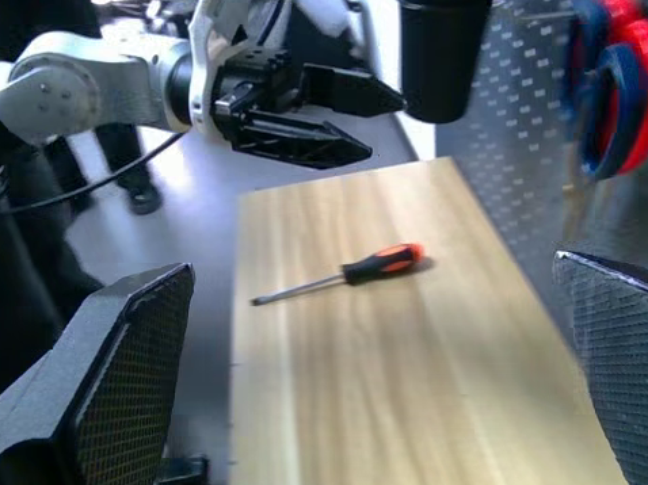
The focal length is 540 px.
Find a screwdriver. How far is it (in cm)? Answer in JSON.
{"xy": [393, 260], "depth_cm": 54.1}
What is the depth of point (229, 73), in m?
0.34
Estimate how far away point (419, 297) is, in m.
0.51
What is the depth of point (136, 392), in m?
0.07
